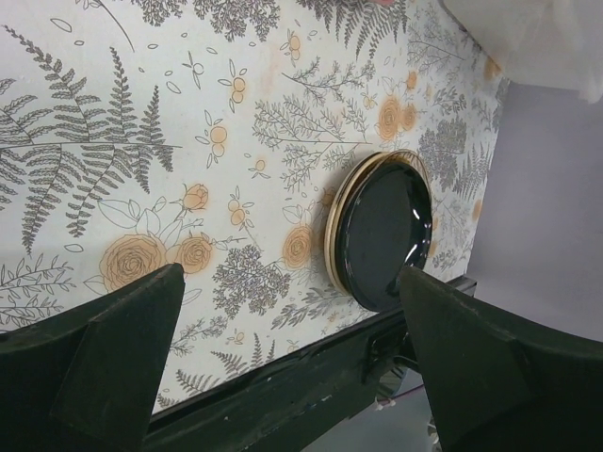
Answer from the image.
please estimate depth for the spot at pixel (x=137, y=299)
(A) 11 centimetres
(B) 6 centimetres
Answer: A
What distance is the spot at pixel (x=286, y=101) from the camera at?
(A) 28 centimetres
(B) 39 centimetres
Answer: A
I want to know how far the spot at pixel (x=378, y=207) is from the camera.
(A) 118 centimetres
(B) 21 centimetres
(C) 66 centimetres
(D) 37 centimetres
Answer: D
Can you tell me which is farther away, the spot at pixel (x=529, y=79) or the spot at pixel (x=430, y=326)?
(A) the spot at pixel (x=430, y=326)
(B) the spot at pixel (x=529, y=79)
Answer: B
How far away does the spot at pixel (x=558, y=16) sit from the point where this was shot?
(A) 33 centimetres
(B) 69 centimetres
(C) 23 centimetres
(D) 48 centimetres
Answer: A
